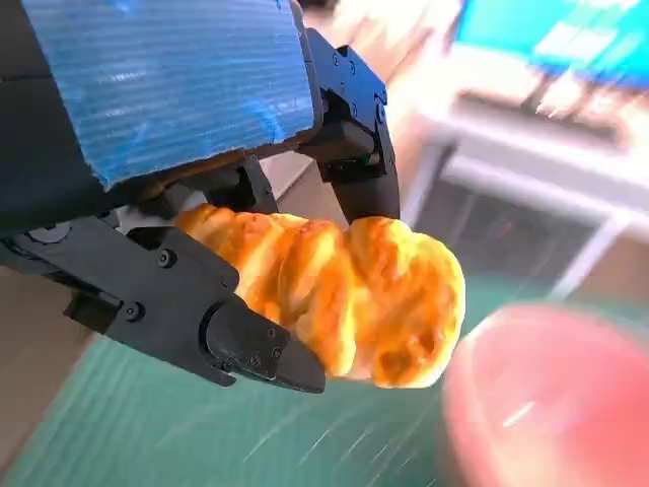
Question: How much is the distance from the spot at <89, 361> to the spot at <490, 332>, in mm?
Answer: 287 millimetres

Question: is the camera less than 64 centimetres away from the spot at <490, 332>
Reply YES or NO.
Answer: YES

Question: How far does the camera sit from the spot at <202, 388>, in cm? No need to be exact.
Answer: 29 centimetres

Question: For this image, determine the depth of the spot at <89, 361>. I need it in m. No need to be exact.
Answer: 0.29 metres

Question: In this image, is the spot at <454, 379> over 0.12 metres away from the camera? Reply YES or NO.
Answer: YES

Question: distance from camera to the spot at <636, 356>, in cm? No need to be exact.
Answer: 27 centimetres

